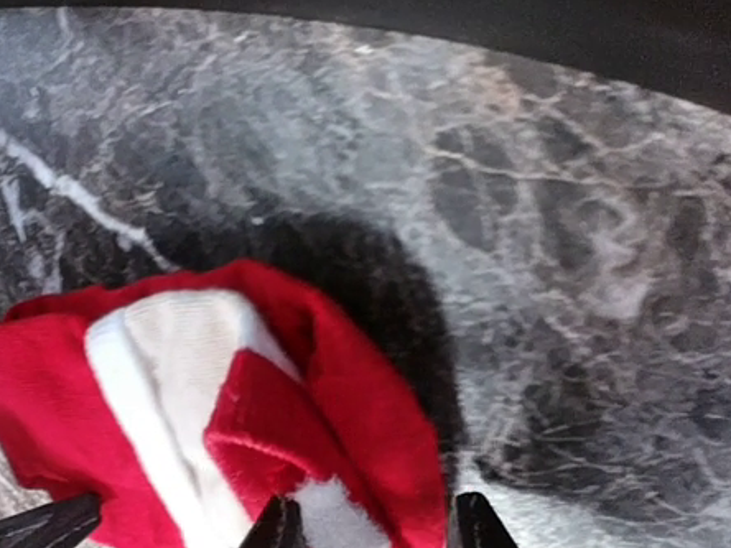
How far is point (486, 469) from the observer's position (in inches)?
3.95

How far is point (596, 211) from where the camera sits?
8.1cm

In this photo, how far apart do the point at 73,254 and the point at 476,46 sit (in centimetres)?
11.1

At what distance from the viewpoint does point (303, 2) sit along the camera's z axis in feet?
0.273

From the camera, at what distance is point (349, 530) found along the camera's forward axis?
85 mm

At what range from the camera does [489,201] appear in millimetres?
88

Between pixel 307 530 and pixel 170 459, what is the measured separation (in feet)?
0.132

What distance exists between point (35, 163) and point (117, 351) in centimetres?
6.7

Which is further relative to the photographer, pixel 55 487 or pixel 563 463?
pixel 55 487

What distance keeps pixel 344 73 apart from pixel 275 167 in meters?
0.022

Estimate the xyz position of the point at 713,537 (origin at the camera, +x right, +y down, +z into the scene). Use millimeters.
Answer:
(65, 50, 84)

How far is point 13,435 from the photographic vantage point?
0.412 ft

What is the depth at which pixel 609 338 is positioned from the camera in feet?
0.279

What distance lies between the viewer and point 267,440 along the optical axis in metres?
0.078

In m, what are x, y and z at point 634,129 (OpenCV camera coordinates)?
(0.040, -0.022, 0.076)

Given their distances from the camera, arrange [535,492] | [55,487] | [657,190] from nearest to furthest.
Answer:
[657,190], [535,492], [55,487]

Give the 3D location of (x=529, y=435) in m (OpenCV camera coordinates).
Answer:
(0.029, 0.029, 0.095)

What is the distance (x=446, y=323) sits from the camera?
0.316ft

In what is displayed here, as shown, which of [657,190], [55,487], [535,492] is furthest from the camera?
[55,487]

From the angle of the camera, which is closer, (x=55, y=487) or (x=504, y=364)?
(x=504, y=364)

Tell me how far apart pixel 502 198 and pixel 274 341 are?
0.043 meters
